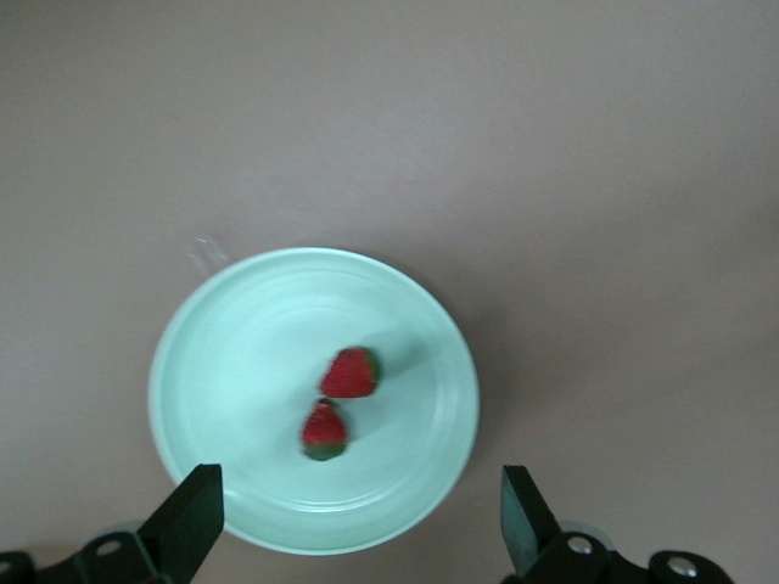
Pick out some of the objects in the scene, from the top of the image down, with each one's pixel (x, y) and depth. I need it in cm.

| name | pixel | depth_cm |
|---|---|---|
| mint green plate | [236, 370] | 30.4 |
| red strawberry | [354, 371] | 28.0 |
| red strawberry | [324, 437] | 28.5 |

